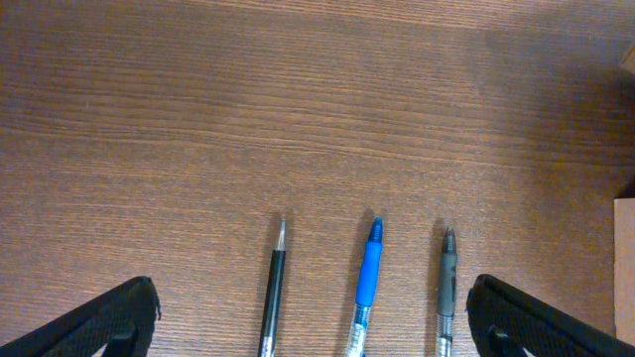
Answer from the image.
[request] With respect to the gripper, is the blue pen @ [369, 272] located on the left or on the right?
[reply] Right
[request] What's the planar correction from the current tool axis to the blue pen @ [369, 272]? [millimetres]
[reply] 34 mm right and 74 mm down
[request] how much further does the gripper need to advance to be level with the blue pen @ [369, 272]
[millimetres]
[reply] About 90 mm
